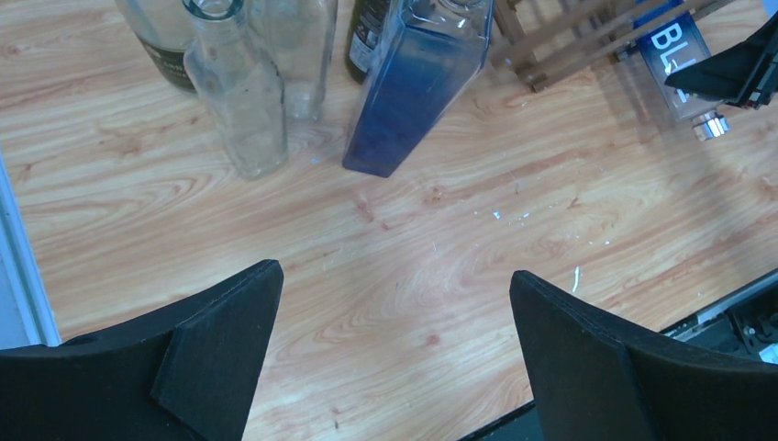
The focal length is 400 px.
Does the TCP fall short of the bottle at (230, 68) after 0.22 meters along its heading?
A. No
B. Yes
A
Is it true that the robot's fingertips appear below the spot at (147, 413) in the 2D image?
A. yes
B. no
B
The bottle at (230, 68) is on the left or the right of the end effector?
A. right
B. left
B
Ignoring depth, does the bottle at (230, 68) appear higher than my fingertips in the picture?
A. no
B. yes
B
